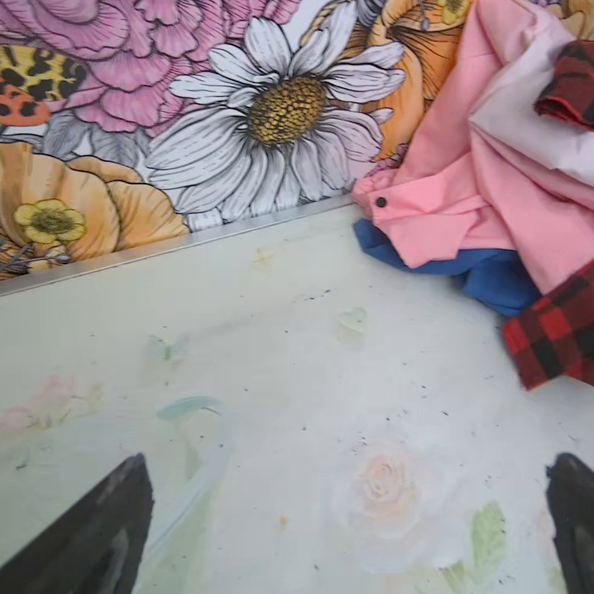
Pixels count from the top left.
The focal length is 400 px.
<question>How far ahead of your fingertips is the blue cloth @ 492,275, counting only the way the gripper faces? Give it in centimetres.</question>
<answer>34.9 cm</answer>
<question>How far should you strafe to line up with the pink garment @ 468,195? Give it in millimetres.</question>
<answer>147 mm right</answer>
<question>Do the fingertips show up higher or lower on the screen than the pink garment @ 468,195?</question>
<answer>lower</answer>
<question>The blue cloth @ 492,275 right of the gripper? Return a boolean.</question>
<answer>true</answer>
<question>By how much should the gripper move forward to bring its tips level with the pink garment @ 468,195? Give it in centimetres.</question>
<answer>40.6 cm</answer>
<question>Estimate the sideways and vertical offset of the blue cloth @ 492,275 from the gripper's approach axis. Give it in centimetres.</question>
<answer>17.0 cm right; 14.8 cm down</answer>
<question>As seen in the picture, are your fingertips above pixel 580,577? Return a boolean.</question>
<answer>true</answer>
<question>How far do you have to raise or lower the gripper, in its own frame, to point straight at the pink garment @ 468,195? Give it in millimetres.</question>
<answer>76 mm down</answer>
